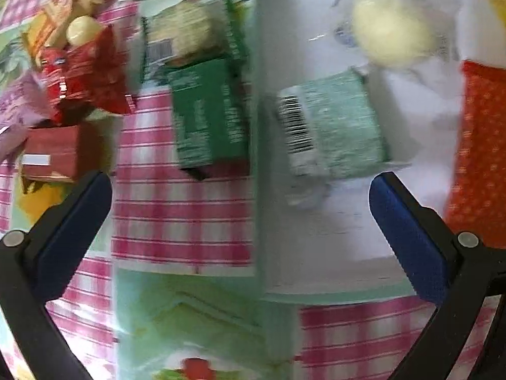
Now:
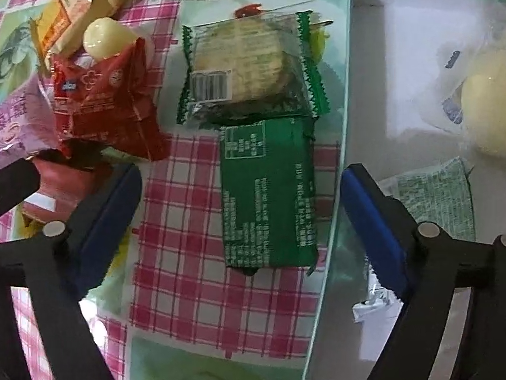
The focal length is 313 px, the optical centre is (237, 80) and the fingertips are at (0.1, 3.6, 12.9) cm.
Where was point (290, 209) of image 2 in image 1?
[221, 116]
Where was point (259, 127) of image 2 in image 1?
[196, 68]
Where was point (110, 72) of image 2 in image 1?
[88, 48]
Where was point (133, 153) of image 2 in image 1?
[109, 110]
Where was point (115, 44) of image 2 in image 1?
[91, 33]
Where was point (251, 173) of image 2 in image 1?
[191, 97]
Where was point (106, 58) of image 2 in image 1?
[85, 43]
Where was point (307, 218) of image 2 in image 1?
[235, 122]
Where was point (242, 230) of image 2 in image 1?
[189, 138]
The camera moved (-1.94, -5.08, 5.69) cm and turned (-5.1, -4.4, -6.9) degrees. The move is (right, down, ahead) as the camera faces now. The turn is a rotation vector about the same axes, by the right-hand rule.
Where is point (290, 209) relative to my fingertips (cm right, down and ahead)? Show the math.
Same point in image 1: (221, 116)
Lens distortion: too large to triangulate
Depth ≈ 12.6 cm
Right of the camera ≈ 2.3 cm
Down from the camera ≈ 5.5 cm
From the fingertips = (right, down, depth) - fingertips = (2.3, 5.5, 12.6) - (0.1, 3.6, 12.9) = (2.2, 1.9, -0.3) cm
Between the fingers? maybe
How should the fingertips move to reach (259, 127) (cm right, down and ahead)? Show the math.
Same point in image 1: (196, 68)
Lens distortion: small
With the camera's turn undone = (196, 68) rotated by (5.1, 4.4, 6.9) degrees = (223, 37)
Disparity in y = 37 - 127 = -90 px
Pixels from centre = 37 - 80 = -43 px
Depth = (focal length * move down - pixels from centre * move ahead) / disparity = (313 * (-5.08) - (-43) * 5.69) / (-90) = (-1590.04 - (-244.67)) / (-90) = -1345.37 / (-90) = 14.9 cm
Right of the camera = (x - centre x) * depth / focal length = (259 - 237) * 14.9 / 313 = 1.0 cm
Down from the camera = (y - centre y) * depth / focal length = (127 - 80) * 14.9 / 313 = 2.2 cm
From the fingertips = (right, down, depth) - fingertips = (1.0, 2.2, 14.9) - (0.1, 3.6, 12.9) = (0.9, -1.4, 2.0) cm
Between the fingers? no
